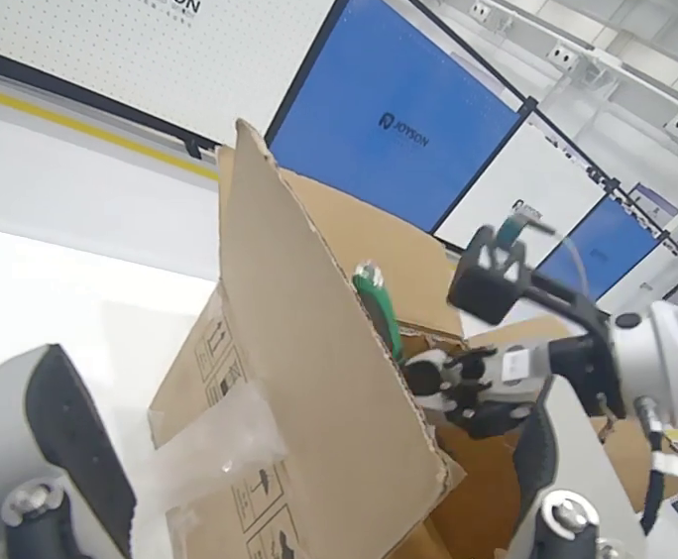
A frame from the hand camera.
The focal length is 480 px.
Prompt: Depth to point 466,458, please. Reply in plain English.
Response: The camera sees point 466,458 at a depth of 49 centimetres.

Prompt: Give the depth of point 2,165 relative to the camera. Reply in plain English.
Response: The distance from the camera to point 2,165 is 159 centimetres.

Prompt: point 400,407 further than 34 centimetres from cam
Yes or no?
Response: no

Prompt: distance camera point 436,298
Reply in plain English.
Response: Looking through the camera, point 436,298 is about 53 centimetres away.

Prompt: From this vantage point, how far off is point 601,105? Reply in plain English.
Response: Point 601,105 sits 587 centimetres from the camera.

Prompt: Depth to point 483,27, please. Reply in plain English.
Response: The image puts point 483,27 at a depth of 590 centimetres.

